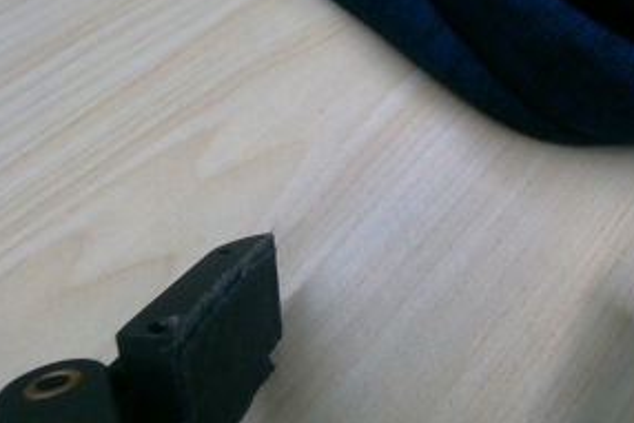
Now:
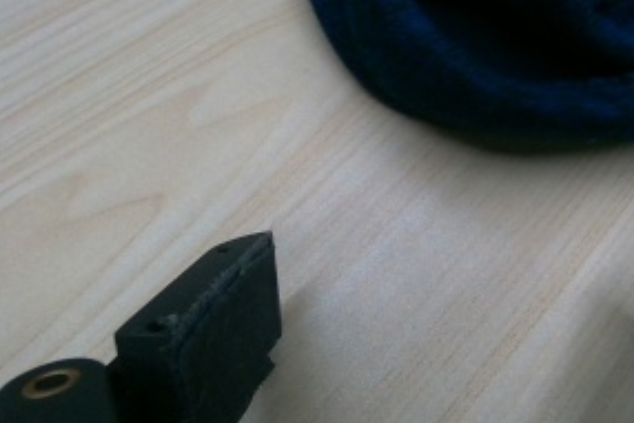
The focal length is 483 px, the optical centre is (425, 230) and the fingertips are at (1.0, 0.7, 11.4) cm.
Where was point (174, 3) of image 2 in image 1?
[177, 36]
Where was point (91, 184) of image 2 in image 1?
[97, 244]
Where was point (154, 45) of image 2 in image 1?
[158, 84]
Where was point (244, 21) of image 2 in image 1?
[253, 55]
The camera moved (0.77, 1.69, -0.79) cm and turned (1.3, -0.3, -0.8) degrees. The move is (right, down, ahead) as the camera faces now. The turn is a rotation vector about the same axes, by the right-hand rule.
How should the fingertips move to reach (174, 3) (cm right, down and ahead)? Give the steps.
Match in image 1: (177, 36)
Lens distortion: small
With the camera's turn undone = (177, 36) rotated by (-1.3, 0.3, 0.8) degrees = (185, 46)
Shift in y = 46 - 3 = 43 px
Pixels from centre = 46 - 230 = -184 px
Depth = (focal length * move down - pixels from centre * move ahead) / shift = (483 * 1.69 - (-184) * (-0.79)) / 43 = (816.27 - 145.36) / 43 = 670.91 / 43 = 15.6 cm
Right of the camera = (x - centre x) * depth / focal length = (174 - 425) * 15.6 / 483 = -8.1 cm
Down from the camera = (y - centre y) * depth / focal length = (3 - 230) * 15.6 / 483 = -7.3 cm
From the fingertips = (right, down, depth) - fingertips = (-8.1, -7.3, 15.6) - (1.0, 0.7, 11.4) = (-9.1, -8.0, 4.2) cm
Between the fingers? no
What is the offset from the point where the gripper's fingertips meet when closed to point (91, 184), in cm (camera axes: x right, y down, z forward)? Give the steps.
Match in image 1: (97, 244)
Lens distortion: small
With the camera's turn undone = (97, 244) rotated by (-1.3, 0.3, 0.8) degrees = (100, 250)
Shift in y = 250 - 184 = 66 px
Pixels from centre = 250 - 230 = 20 px
Depth = (focal length * move down - pixels from centre * move ahead) / shift = (483 * 1.69 - 20 * (-0.79)) / 66 = (816.27 - (-15.8)) / 66 = 832.07 / 66 = 12.6 cm
Right of the camera = (x - centre x) * depth / focal length = (91 - 425) * 12.6 / 483 = -8.7 cm
Down from the camera = (y - centre y) * depth / focal length = (184 - 230) * 12.6 / 483 = -1.2 cm
From the fingertips = (right, down, depth) - fingertips = (-8.7, -1.2, 12.6) - (1.0, 0.7, 11.4) = (-9.7, -1.9, 1.2) cm
Between the fingers? no
